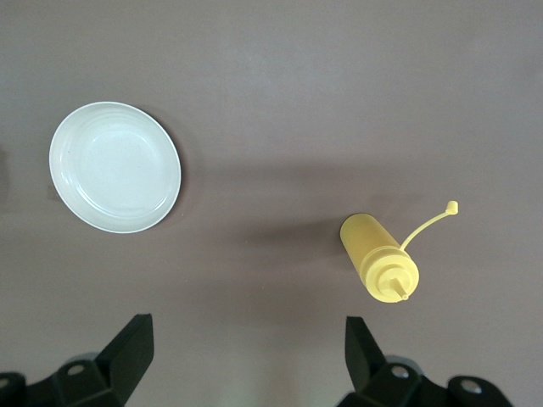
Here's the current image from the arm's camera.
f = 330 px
What's the distance to the spot at pixel x=393, y=222 from the camera position? Give it in mm.
The distance from the camera to the spot at pixel x=393, y=222 is 528 millimetres.
Range to the spot at pixel x=468, y=44? Give it in mm.
The range from the camera to the spot at pixel x=468, y=44 is 458 millimetres.
What's the depth to the spot at pixel x=329, y=41? Give it in mm.
The distance between the lens and the spot at pixel x=329, y=41 is 461 millimetres.
Give an estimate of the distance between the spot at pixel x=344, y=100 and the spot at pixel x=70, y=53. Give it in mm.
The spot at pixel x=70, y=53 lies at a distance from the spot at pixel x=344, y=100 of about 405 millimetres.
The spot at pixel x=280, y=102 — depth? Give it in mm.
From where the picture was taken, the spot at pixel x=280, y=102 is about 483 millimetres away.
